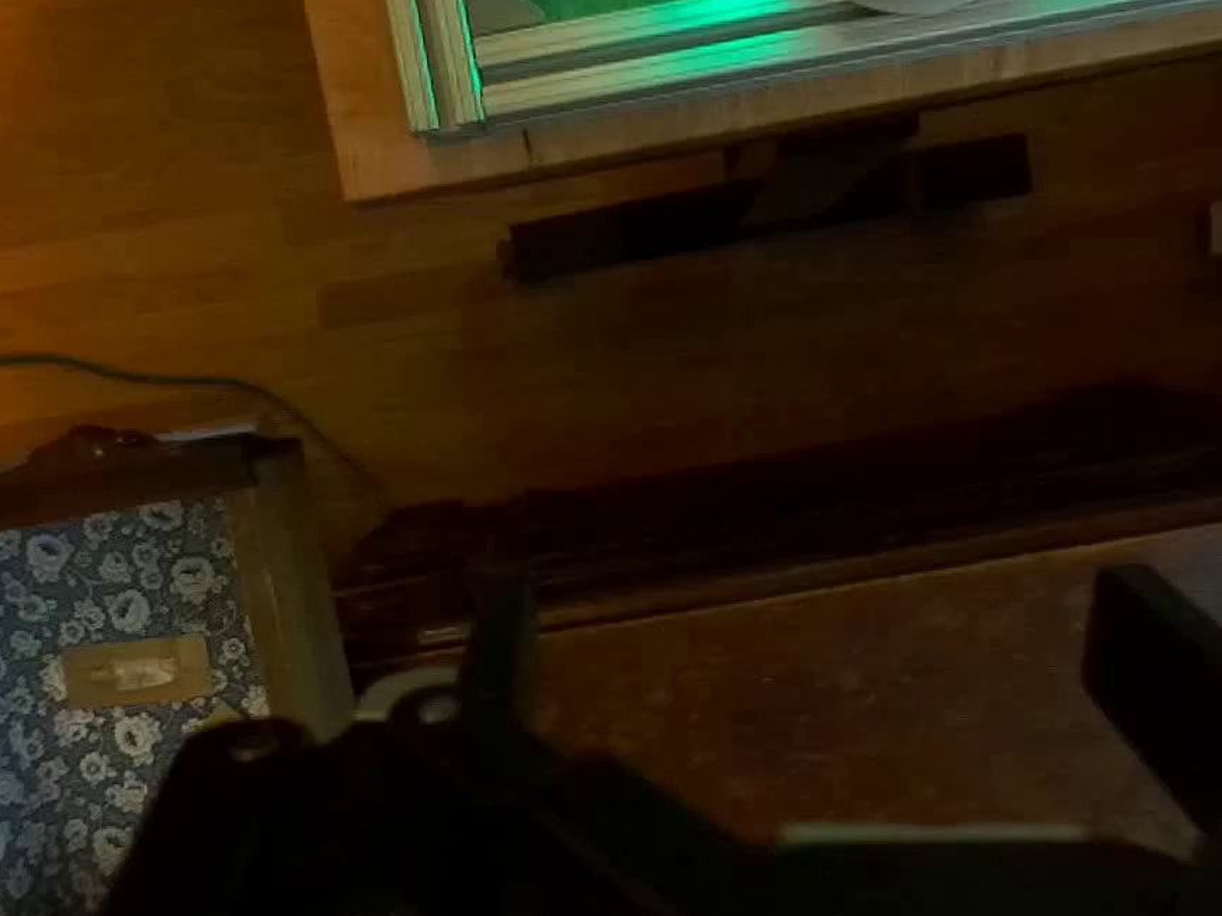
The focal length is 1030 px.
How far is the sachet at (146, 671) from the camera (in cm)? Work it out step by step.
Physical span ≈ 7.5 cm
Endpoints: (63, 679), (211, 666)
Apparent span = √((211 − 63)² + (679 − 666)²) = 149 px
Depth = focal length × physical span ÷ apparent span = 1030 × 7.5 ÷ 149 = 51.8 cm
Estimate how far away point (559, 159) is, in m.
0.52
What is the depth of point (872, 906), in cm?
7.9
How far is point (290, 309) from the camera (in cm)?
140.2
